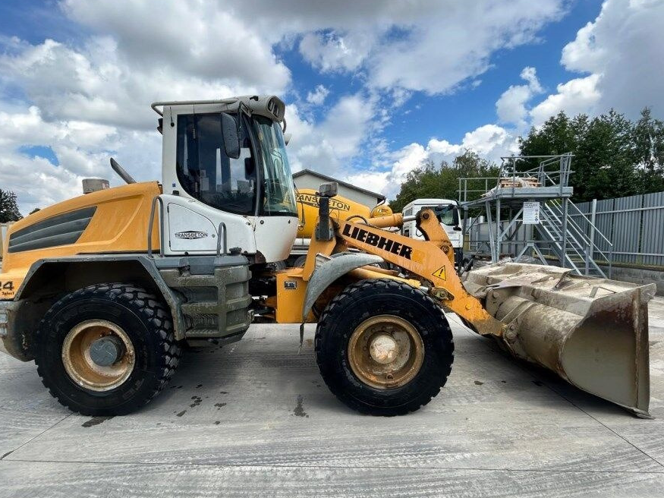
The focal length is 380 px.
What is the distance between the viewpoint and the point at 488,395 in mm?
3551

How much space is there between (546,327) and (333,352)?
75.2 inches

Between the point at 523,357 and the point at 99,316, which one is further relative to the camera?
the point at 523,357

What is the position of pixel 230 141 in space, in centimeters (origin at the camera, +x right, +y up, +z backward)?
(-81, 85, -304)

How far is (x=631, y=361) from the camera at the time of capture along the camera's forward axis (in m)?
3.13

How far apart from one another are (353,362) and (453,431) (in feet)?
2.92

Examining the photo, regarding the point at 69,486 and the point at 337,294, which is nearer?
the point at 69,486

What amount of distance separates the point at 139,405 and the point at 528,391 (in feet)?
11.4

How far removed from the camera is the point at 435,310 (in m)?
3.13

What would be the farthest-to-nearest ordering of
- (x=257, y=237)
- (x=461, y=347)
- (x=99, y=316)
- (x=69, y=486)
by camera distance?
(x=461, y=347), (x=257, y=237), (x=99, y=316), (x=69, y=486)

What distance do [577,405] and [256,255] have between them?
308 cm

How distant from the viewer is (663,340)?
5.39m

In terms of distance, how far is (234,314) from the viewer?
10.4 feet

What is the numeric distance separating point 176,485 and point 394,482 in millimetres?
1323

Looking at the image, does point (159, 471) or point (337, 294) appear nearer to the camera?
point (159, 471)

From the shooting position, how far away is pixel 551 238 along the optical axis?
11561 mm

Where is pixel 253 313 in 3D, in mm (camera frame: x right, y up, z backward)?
(-753, -607, -3585)

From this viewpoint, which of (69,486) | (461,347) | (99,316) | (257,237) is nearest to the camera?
(69,486)

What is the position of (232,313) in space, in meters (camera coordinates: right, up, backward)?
(-0.84, -0.54, -3.16)

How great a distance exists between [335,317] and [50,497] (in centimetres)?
212

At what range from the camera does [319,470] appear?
241cm

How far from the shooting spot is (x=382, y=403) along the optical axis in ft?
10.1

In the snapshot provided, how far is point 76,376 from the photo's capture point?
3.08 metres
